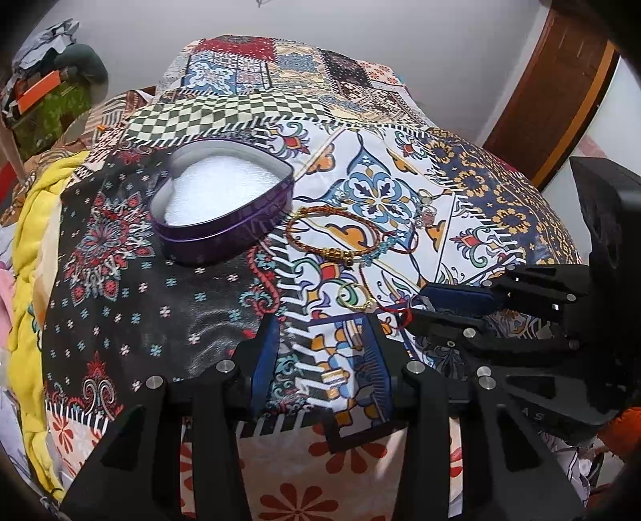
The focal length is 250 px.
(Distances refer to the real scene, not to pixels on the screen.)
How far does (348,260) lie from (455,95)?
2080 millimetres

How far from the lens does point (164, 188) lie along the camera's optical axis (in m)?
0.134

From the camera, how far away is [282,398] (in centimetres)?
10.4

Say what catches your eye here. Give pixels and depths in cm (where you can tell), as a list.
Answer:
- gold ring (355, 297)
- yellow blanket (28, 241)
- purple heart-shaped tin (224, 192): 15.3 cm
- red-and-gold braided bracelet (339, 257)
- patterned cloth (120, 281): 11.7 cm

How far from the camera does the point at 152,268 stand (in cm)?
12.6

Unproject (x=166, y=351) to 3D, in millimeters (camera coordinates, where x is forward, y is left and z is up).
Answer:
(103, 80, -48)

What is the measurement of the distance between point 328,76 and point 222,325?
2.242 ft

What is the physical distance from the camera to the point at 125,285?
4.60 inches

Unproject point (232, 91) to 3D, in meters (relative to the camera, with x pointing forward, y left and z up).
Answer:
(0.430, 0.198, 0.372)

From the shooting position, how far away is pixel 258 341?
0.309 ft

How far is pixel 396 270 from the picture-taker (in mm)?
173

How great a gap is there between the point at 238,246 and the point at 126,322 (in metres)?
0.087

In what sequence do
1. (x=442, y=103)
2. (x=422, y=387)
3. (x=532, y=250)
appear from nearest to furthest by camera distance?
(x=422, y=387) < (x=532, y=250) < (x=442, y=103)

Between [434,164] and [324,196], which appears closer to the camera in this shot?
[324,196]

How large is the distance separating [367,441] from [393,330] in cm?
7.0

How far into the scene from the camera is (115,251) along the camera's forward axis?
4.91 inches

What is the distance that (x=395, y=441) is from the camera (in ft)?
0.308

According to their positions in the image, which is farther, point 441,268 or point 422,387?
point 441,268
